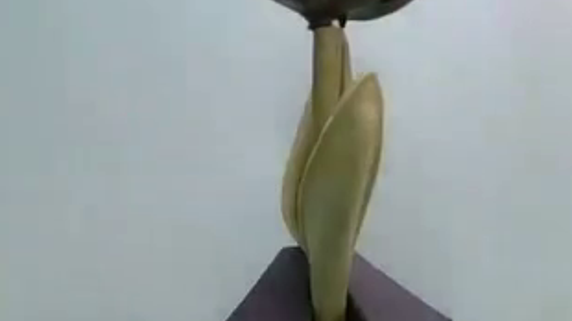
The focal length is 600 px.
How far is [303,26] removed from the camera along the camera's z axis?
0.683 ft

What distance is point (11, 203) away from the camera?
18.4 centimetres

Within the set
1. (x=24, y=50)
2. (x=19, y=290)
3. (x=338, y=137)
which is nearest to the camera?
(x=338, y=137)

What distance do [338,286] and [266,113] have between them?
11.7 cm

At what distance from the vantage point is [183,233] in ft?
0.609

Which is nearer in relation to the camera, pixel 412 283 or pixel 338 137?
pixel 338 137

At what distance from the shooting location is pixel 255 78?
20.1 cm

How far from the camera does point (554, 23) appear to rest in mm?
217

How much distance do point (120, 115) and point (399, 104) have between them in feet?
0.302

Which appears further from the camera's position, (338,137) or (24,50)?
(24,50)

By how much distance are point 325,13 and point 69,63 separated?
136mm

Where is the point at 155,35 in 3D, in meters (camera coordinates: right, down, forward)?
(-0.044, -0.042, 0.203)

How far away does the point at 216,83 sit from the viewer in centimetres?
20.0

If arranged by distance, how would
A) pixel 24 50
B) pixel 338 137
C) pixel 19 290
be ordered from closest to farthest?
pixel 338 137, pixel 19 290, pixel 24 50

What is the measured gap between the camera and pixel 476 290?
7.42 inches

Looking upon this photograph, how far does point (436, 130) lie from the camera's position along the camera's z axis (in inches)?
7.95

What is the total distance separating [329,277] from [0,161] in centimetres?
13.7

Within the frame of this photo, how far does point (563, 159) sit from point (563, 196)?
13mm

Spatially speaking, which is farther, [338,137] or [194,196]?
[194,196]

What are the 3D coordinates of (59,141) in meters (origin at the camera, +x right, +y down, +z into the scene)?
(-0.072, -0.006, 0.190)

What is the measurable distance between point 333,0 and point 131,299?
126mm

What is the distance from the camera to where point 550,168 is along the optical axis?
0.662 feet

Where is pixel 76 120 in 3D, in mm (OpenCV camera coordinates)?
(-67, -13, 193)
